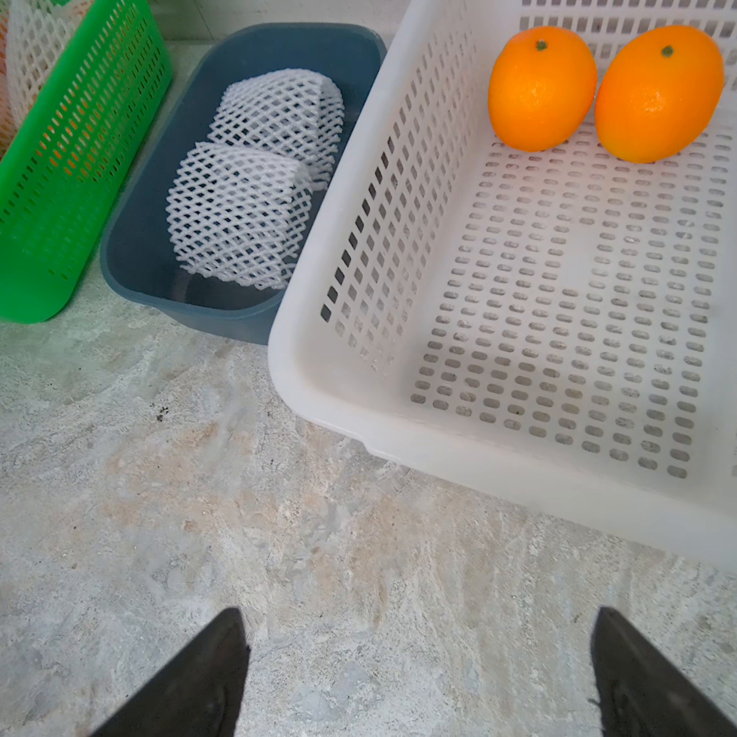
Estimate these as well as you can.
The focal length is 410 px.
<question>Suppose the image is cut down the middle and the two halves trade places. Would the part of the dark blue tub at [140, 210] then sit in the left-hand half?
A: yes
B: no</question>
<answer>B</answer>
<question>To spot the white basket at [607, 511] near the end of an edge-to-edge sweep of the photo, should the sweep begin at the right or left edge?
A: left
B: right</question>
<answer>A</answer>
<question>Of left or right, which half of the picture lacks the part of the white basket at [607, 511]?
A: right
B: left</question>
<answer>B</answer>
